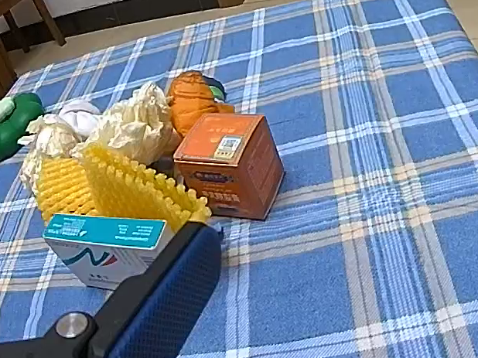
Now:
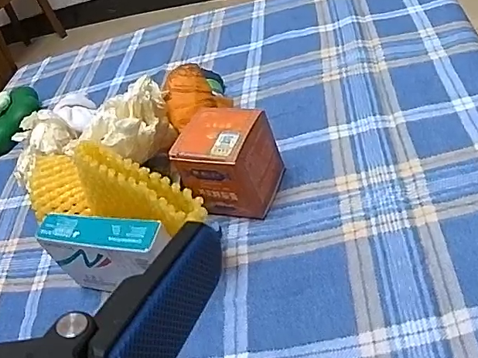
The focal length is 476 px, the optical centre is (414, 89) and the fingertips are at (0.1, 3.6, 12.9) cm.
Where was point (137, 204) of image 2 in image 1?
[143, 204]
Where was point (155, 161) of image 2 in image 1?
[160, 164]
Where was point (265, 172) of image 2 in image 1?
[266, 175]
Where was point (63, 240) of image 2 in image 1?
[71, 239]
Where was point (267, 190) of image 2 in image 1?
[267, 192]
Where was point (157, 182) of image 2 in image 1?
[163, 183]
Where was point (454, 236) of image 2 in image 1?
[448, 237]
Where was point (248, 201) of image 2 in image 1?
[250, 202]
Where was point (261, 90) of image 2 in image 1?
[261, 97]
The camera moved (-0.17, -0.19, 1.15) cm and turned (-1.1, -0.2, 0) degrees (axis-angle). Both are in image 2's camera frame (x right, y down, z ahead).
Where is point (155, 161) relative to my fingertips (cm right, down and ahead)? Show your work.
Same point in image 1: (160, 164)
Lens distortion: too large to triangulate
Depth ≈ 25.7 cm
Right of the camera ≈ -15.7 cm
Down from the camera ≈ 4.4 cm
From the fingertips = (right, down, depth) - fingertips = (-15.7, 4.4, 25.7) - (0.1, 3.6, 12.9) = (-15.8, 0.8, 12.8) cm
Between the fingers? no
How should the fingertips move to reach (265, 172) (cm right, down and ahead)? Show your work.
Same point in image 1: (266, 175)
Lens distortion: small
Without the rotation = (266, 175) rotated by (1.1, 0.2, 0) degrees = (268, 166)
Disparity in y = 166 - 172 = -6 px, too small to triangulate
Depth ≈ 26.1 cm
Right of the camera ≈ -8.5 cm
Down from the camera ≈ 4.8 cm
From the fingertips = (right, down, depth) - fingertips = (-8.5, 4.8, 26.1) - (0.1, 3.6, 12.9) = (-8.6, 1.2, 13.2) cm
Between the fingers? no
